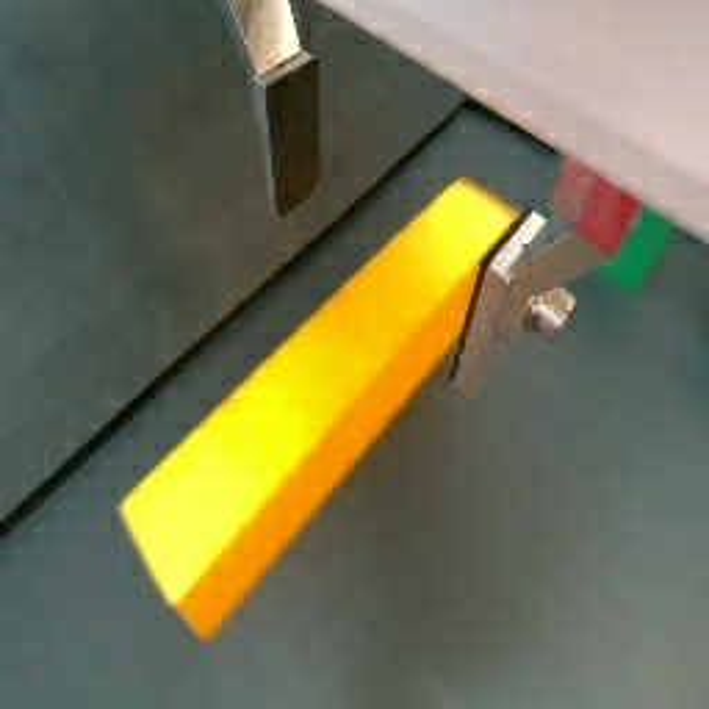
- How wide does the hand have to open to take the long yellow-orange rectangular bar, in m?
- 0.054 meters.
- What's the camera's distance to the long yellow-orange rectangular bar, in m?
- 0.147 meters.
